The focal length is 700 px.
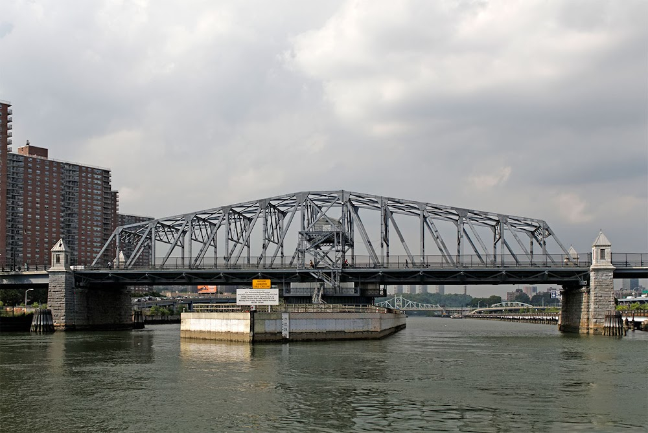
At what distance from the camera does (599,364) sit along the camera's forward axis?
192ft

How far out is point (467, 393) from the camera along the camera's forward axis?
41.2 metres

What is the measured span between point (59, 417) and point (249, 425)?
9.89m

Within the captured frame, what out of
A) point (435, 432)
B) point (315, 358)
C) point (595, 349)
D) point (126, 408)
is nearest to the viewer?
point (435, 432)

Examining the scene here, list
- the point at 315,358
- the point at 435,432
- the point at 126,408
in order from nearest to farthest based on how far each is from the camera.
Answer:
the point at 435,432
the point at 126,408
the point at 315,358

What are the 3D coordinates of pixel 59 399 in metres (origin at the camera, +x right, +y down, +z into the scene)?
(-15.25, 10.53, 40.12)

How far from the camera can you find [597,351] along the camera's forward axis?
7225 cm

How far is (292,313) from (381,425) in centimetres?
4771

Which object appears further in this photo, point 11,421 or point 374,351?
point 374,351

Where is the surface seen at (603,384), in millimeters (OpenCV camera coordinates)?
(18576, 11150, 46281)

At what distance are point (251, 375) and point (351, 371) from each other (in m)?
7.45

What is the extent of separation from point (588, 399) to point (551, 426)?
869 centimetres

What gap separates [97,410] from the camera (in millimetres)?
36531

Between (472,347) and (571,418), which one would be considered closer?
(571,418)

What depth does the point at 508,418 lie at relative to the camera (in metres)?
33.6

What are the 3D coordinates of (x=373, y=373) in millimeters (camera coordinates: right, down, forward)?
(3594, 11368, 50500)

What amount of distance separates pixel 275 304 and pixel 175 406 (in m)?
42.3

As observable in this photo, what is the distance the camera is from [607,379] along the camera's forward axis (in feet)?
160

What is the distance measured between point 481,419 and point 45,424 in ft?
68.2

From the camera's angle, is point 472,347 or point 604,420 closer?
point 604,420

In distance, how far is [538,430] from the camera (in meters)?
31.2

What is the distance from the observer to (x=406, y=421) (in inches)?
1305

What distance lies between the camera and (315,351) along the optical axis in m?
67.4
